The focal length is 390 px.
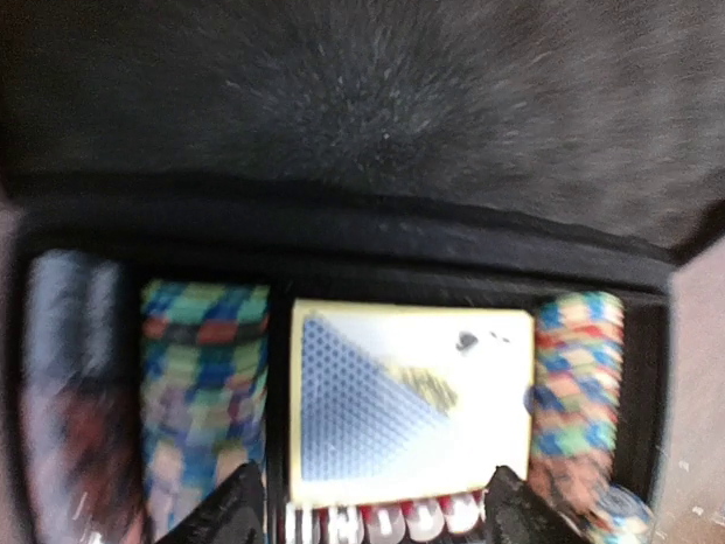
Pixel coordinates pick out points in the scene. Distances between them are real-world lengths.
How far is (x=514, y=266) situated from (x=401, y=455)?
0.261 ft

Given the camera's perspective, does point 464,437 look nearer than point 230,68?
No

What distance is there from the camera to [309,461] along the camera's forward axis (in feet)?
0.387

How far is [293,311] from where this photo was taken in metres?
0.126

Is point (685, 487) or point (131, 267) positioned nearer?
point (131, 267)

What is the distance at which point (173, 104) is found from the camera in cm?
8.7

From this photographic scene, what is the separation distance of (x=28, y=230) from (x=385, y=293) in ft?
0.418

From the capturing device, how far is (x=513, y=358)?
0.142 metres

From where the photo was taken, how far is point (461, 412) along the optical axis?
13.4 cm

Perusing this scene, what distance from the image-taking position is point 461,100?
95 mm

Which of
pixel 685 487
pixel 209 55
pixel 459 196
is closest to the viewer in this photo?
pixel 209 55

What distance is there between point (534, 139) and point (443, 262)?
0.051 meters

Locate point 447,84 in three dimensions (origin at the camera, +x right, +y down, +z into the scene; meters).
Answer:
(0.021, -0.048, 0.091)

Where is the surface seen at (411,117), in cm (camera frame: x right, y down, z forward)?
(1.3, -4.2, 10.0)

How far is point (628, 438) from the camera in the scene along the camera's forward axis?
168mm

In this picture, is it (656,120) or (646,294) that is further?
(646,294)

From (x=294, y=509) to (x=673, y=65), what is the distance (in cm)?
18.9

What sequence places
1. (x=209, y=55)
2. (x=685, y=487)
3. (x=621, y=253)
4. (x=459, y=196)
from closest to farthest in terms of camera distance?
1. (x=209, y=55)
2. (x=459, y=196)
3. (x=621, y=253)
4. (x=685, y=487)

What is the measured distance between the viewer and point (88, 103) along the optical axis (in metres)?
0.080

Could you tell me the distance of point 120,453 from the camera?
96mm

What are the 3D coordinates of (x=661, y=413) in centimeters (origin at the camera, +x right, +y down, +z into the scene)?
(15.9, 7.4, 15.8)
